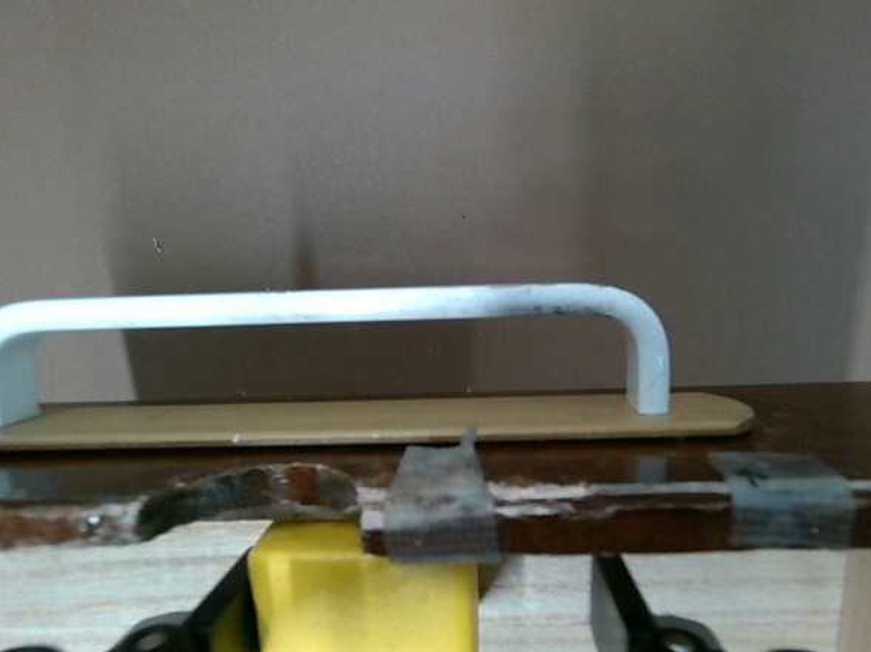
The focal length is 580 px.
Suppose the white handle at (26, 320) stays put and the yellow block at (363, 631) gets nudged toward it. Seen from the camera, does the yellow block at (363, 631) slide left or right?
a: right
b: left
b

To make the white handle at (26, 320)'s bounding box enclose the yellow block at (363, 631) as well, do you extend it on the left or right side?
a: right
b: left
a

In a Cartesian frame with y pointing up over the image, would subtracting the y of the white handle at (26, 320) from the y of the yellow block at (363, 631) give a positive or negative number?
a: positive
b: negative
b

